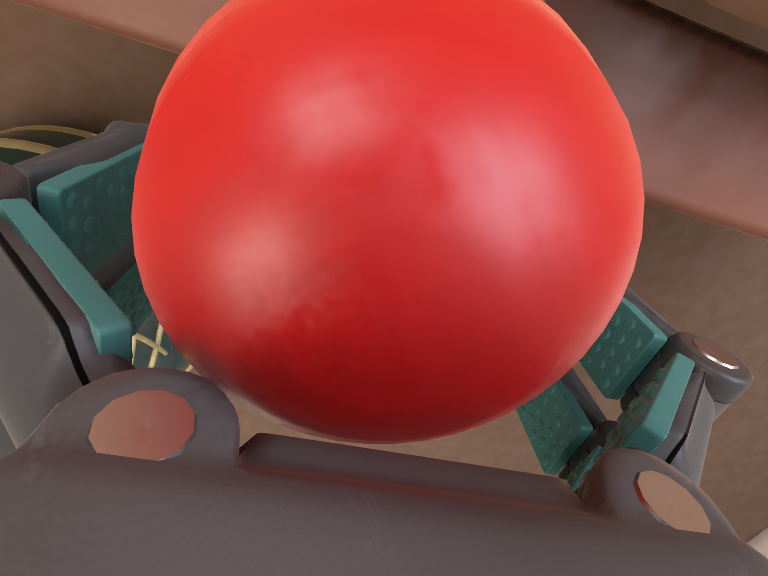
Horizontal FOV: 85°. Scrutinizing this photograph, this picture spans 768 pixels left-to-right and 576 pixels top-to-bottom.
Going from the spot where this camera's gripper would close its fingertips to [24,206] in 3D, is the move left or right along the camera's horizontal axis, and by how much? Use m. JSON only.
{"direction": "left", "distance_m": 0.045}

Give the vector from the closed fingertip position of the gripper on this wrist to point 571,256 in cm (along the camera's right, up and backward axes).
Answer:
(2.1, -0.4, 9.7)

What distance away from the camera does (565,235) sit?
0.031 meters

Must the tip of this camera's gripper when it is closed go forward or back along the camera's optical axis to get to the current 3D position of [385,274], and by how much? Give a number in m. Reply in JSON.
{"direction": "back", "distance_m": 0.099}

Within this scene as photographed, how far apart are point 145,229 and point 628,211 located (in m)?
0.040

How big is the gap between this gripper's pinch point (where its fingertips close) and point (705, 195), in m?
0.118

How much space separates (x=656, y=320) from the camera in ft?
0.318

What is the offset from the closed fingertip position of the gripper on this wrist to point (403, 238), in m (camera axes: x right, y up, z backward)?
(0.008, -0.003, 0.101)

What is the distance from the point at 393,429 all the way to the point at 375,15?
3.4 cm

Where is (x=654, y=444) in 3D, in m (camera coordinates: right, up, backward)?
(0.040, -0.023, -0.061)

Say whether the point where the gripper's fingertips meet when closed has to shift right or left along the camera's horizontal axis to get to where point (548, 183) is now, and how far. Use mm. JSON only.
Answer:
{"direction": "right", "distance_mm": 18}

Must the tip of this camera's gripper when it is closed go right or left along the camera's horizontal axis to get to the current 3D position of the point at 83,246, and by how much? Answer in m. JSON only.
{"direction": "left", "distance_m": 0.049}

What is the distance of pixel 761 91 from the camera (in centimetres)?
12.4

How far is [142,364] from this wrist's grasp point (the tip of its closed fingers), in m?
0.822

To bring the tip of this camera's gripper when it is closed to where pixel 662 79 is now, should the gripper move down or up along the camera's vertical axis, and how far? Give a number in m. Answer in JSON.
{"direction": "up", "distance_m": 0.054}

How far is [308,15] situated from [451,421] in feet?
0.115

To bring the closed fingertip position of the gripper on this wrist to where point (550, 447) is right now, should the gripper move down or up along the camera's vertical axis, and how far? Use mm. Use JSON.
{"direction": "down", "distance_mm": 49}

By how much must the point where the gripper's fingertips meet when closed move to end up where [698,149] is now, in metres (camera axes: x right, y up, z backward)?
(0.106, 0.038, -0.003)

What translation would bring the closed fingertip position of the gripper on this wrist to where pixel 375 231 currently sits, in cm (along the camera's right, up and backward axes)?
(0.6, -0.2, 10.1)

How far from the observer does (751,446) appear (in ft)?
4.486
